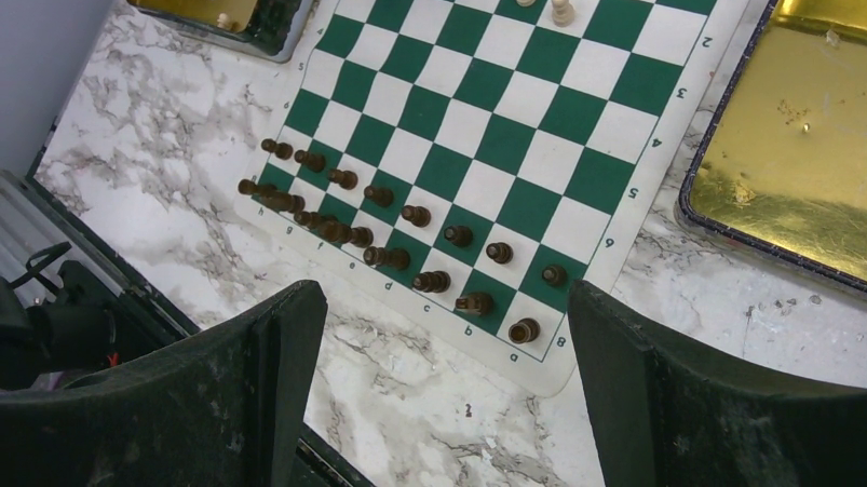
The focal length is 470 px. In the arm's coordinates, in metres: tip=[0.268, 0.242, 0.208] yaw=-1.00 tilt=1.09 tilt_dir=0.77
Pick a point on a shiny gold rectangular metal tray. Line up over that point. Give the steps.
Shiny gold rectangular metal tray: pixel (799, 185)
Where the gripper would land: (549, 303)
Gap right in the image ~ 0.154 m
Gap up in the image ~ 0.068 m
Image right, in the arm's axes = (cos(yaw), sin(yaw)) = (cos(-1.00), sin(-1.00)) = (0.540, -0.841)
Image up, in the arm's axes = (-sin(yaw), cos(yaw)) = (0.841, 0.540)
Move = gap right * image right + gap up * image up = 0.154 * (0.540, -0.841) + 0.068 * (0.841, 0.540) = (0.140, -0.093) m
Target = tip + move = (0.268, 0.242) + (0.140, -0.093) = (0.408, 0.149) m
Distance to move = sqrt(0.140**2 + (-0.093)**2) = 0.168 m
Lined up before the move (within 0.02 m)? 0.168 >= 0.02, so no
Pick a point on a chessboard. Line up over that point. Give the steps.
Chessboard: pixel (465, 152)
Where the gripper would land: (549, 303)
Gap right in the image ~ -0.058 m
Gap up in the image ~ 0.115 m
Image right, in the arm's axes = (cos(yaw), sin(yaw)) = (cos(-1.00), sin(-1.00)) = (0.540, -0.841)
Image up, in the arm's axes = (-sin(yaw), cos(yaw)) = (0.841, 0.540)
Move = gap right * image right + gap up * image up = -0.058 * (0.540, -0.841) + 0.115 * (0.841, 0.540) = (0.065, 0.111) m
Target = tip + move = (0.268, 0.242) + (0.065, 0.111) = (0.333, 0.353) m
Distance to move = sqrt(0.065**2 + 0.111**2) = 0.129 m
Lined up before the move (within 0.02 m)? 0.129 >= 0.02, so no
